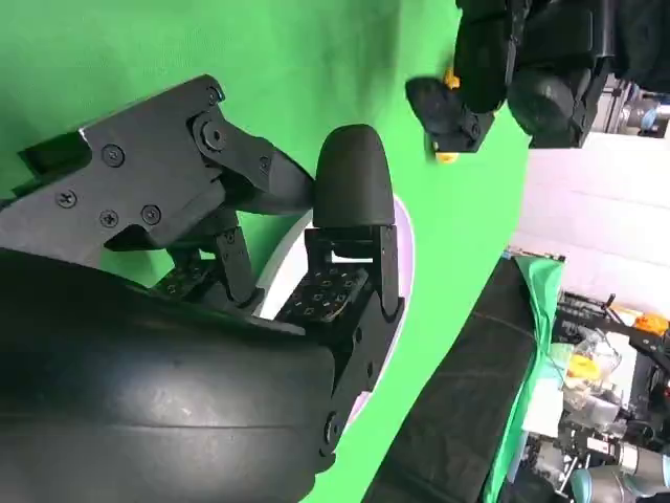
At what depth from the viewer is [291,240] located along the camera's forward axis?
21.3 centimetres

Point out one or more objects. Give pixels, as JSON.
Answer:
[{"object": "plate", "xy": [400, 246]}]

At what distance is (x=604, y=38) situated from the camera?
194 millimetres

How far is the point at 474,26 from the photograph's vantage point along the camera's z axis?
207mm

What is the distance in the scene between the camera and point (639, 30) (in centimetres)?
20.1

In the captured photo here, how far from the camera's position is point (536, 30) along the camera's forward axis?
0.21 m

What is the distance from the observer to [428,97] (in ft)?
0.73

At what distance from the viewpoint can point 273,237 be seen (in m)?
0.23

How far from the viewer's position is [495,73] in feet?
0.67
